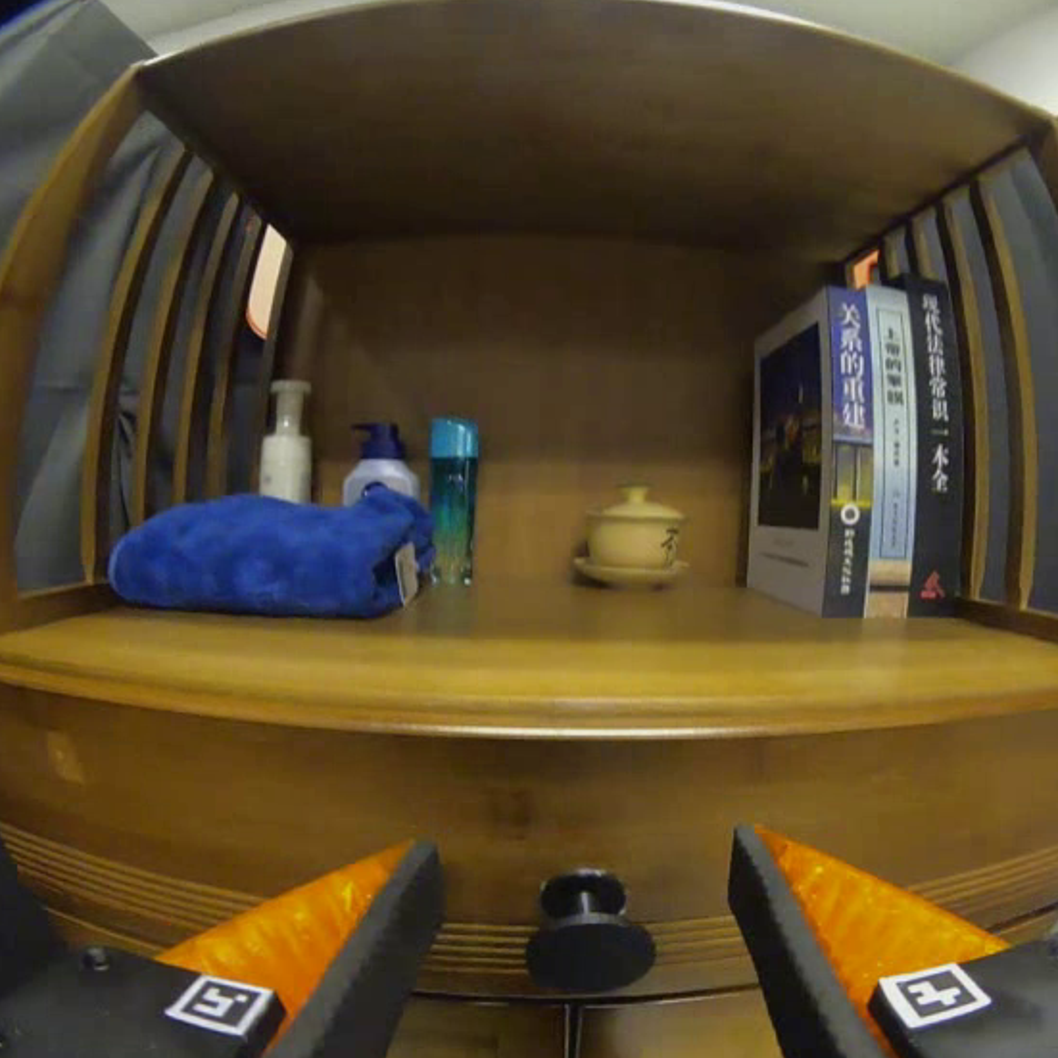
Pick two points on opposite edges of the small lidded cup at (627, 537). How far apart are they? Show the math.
Actual span ≈ 7.5 cm
Endpoints: (584, 535), (680, 540)
Apparent span = √((680 − 584)² + (540 − 535)²) = 96 px
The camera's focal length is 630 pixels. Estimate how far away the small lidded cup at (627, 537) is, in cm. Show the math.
Depth = focal length × actual span / apparent span = 630 × 7.5 / 96 = 49.2 cm
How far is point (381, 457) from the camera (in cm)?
50.9
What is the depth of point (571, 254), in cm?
54.7
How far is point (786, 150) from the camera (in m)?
0.34
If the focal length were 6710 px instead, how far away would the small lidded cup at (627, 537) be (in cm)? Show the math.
Depth = focal length × actual span / apparent span = 6710 × 7.5 / 96 = 524.2 cm
